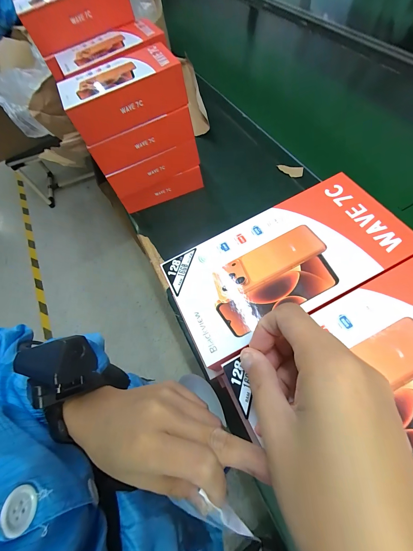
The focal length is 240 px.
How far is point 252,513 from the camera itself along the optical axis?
31.88 inches

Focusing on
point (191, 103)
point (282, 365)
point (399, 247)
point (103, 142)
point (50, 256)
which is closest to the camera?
point (282, 365)

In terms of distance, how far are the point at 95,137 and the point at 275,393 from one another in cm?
43.9

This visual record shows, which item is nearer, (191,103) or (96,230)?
(191,103)

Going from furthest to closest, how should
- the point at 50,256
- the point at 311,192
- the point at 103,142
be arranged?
1. the point at 50,256
2. the point at 103,142
3. the point at 311,192

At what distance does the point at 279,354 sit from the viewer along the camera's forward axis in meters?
0.140

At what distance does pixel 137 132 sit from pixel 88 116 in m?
0.075

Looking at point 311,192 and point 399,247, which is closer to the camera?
point 399,247

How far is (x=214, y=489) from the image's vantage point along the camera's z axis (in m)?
0.119

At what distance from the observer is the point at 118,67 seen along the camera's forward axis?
0.372 metres

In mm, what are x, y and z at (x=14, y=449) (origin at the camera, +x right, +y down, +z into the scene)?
(-118, 106, 144)

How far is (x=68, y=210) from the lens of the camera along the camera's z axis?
1794mm

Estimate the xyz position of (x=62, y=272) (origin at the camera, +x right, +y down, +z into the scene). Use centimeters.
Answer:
(-94.3, -1.8, 154.4)

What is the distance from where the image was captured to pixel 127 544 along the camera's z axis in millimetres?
216

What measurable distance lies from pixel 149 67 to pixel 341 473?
48.5 cm

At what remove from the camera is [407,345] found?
141 mm

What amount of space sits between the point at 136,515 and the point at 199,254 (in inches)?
10.32

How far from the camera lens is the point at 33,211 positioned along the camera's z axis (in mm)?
1877

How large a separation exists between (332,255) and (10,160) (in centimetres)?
193.0

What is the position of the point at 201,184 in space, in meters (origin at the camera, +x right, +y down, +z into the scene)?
(-0.011, -0.207, 0.535)

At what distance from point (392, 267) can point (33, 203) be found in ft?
7.679

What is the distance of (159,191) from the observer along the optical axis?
512mm

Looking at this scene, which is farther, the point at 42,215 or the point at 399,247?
the point at 42,215
